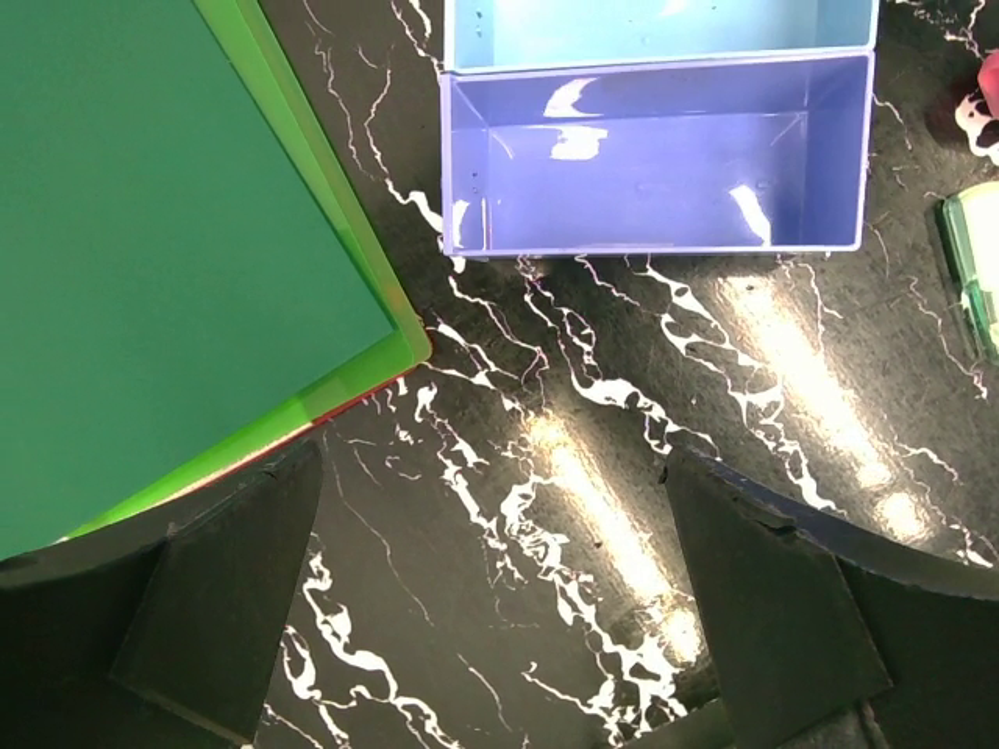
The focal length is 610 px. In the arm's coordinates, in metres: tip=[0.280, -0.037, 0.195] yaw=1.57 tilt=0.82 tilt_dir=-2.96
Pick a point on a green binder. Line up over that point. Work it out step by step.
Green binder: pixel (241, 27)
Going straight down, the gripper lands at: (561, 394)
Gap right in the image ≈ -0.186 m
Gap up in the image ≈ 0.204 m
Image right, in the arm's axes = (cos(yaw), sin(yaw)) = (cos(1.57), sin(1.57)) = (0.001, 1.000)
Image up, in the arm's axes = (-sin(yaw), cos(yaw)) = (-1.000, 0.001)
Move = gap right × image right + gap up × image up = -0.186 × (0.001, 1.000) + 0.204 × (-1.000, 0.001) = (-0.204, -0.186) m
Goal = tip + move = (0.280, -0.037) + (-0.204, -0.186) = (0.076, -0.223) m
Distance to move = √((-0.204)² + (-0.186)²) = 0.276 m
Lined up to begin with (within 0.02 m)? 0.276 ≥ 0.02, so no
